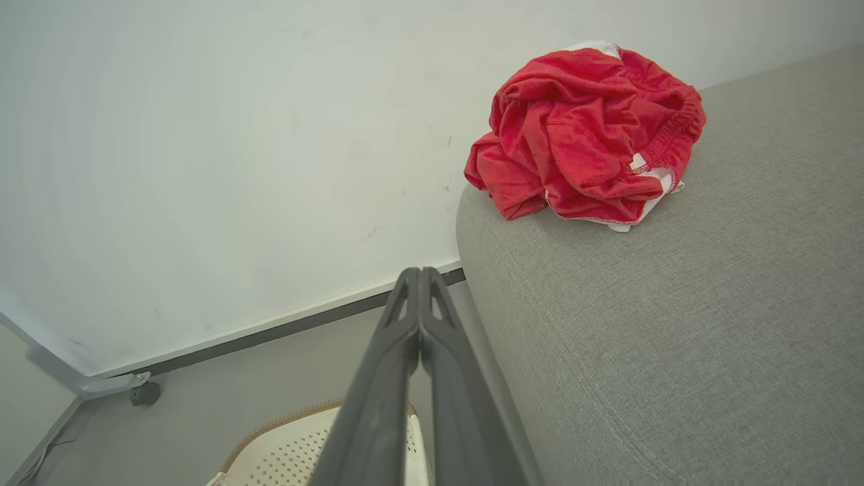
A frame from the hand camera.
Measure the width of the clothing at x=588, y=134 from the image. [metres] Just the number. 0.197
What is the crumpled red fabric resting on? The crumpled red fabric is resting on a grey upholstered surface.
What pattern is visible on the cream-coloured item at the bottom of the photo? Small dark holes or dots
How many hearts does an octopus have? Three hearts
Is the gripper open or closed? The gripper is closed, with its fingertips together.
